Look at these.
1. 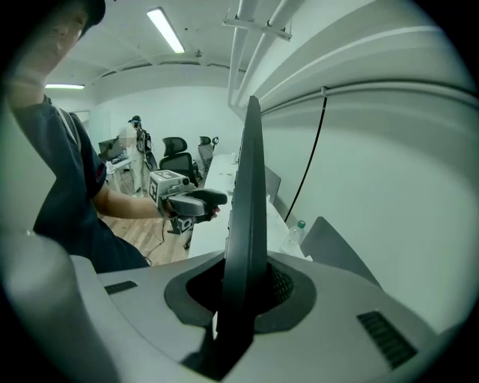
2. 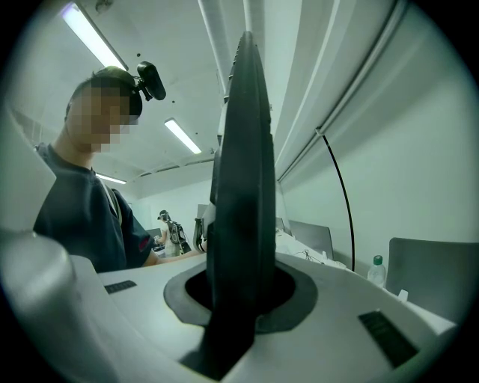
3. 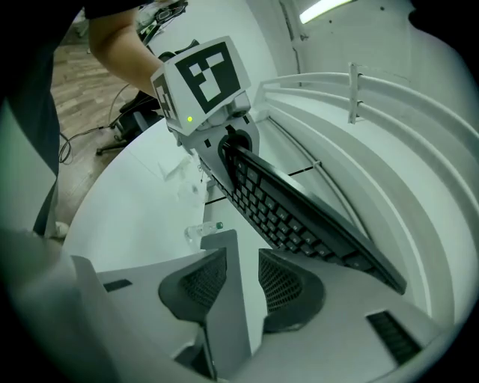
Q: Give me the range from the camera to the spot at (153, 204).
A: Roughly 15.8 inches.
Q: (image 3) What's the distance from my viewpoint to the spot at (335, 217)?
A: Roughly 3.1 inches.
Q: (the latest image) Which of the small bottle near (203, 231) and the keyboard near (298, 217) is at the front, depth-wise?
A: The keyboard.
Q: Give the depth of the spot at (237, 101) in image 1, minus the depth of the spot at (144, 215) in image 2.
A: -35.1 inches.
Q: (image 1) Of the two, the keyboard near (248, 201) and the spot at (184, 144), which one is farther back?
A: The spot at (184, 144).
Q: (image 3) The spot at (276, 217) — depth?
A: Roughly 5.4 inches.
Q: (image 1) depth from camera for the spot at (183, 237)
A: Roughly 53.4 inches.
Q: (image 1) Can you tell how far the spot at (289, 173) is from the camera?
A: Roughly 42.9 inches.
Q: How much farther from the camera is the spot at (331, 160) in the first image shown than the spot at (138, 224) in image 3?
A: 12.7 inches.
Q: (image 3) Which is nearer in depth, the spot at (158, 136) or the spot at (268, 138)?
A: The spot at (158, 136).
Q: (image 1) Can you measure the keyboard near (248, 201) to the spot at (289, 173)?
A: Roughly 44.4 inches.
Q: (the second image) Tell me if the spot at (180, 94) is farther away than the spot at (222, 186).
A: Yes.
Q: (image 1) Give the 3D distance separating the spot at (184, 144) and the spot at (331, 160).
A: Roughly 50.2 inches.
